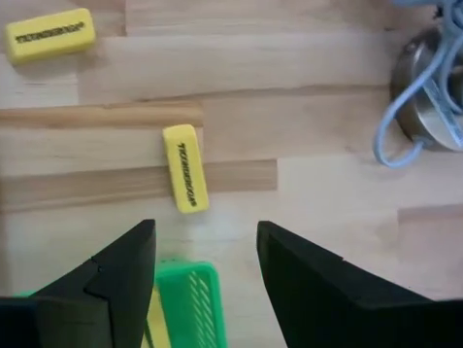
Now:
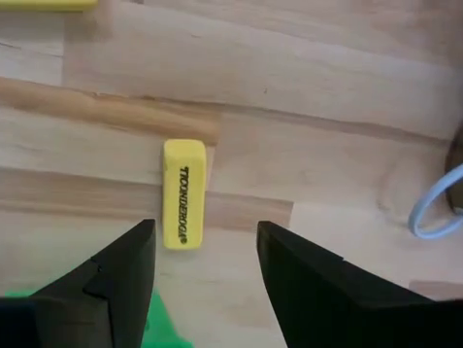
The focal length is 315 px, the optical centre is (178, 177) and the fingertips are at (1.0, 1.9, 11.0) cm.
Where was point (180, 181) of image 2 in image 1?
[180, 155]
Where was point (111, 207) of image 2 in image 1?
[131, 191]
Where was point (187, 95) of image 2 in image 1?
[173, 92]
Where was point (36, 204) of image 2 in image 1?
[73, 200]
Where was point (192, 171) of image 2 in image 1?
[188, 146]
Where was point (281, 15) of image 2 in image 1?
[227, 22]
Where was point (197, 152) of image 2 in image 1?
[188, 131]
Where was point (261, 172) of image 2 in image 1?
[244, 140]
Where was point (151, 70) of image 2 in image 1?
[143, 80]
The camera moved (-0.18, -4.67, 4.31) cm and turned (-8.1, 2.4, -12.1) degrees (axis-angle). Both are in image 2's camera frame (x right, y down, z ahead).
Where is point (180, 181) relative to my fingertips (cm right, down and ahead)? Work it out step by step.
Match in image 1: (180, 155)
Lens distortion: small
Without the rotation = (180, 155) rotated by (8.1, -2.4, 12.1) degrees = (176, 109)
Disparity in y = 109 - 181 = -72 px
Pixels from centre = 109 - 177 = -68 px
Depth = (focal length · move down - pixels from centre · move ahead) / disparity = (315 · (-4.67) - (-68) · 4.31) / (-72) = (-1471.05 - (-293.08)) / (-72) = -1177.97 / (-72) = 16.4 cm
Right of the camera = (x - centre x) · depth / focal length = (180 - 178) · 16.4 / 315 = 0.1 cm
Down from the camera = (y - centre y) · depth / focal length = (181 - 177) · 16.4 / 315 = 0.2 cm
From the fingertips = (right, down, depth) - fingertips = (0.1, 0.2, 16.4) - (1.0, 1.9, 11.0) = (-0.9, -1.7, 5.4) cm
Is that point where the fingertips would close? no
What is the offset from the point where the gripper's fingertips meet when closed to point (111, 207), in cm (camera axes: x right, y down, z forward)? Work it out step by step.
Match in image 1: (131, 191)
Lens distortion: small
Without the rotation = (131, 191) rotated by (8.1, -2.4, 12.1) degrees = (120, 135)
Disparity in y = 135 - 207 = -72 px
Pixels from centre = 135 - 177 = -42 px
Depth = (focal length · move down - pixels from centre · move ahead) / disparity = (315 · (-4.67) - (-42) · 4.31) / (-72) = (-1471.05 - (-181.02)) / (-72) = -1290.03 / (-72) = 17.9 cm
Right of the camera = (x - centre x) · depth / focal length = (111 - 178) · 17.9 / 315 = -3.8 cm
Down from the camera = (y - centre y) · depth / focal length = (207 - 177) · 17.9 / 315 = 1.7 cm
From the fingertips = (right, down, depth) - fingertips = (-3.8, 1.7, 17.9) - (1.0, 1.9, 11.0) = (-4.8, -0.2, 6.9) cm
Is that point where the fingertips would close? no
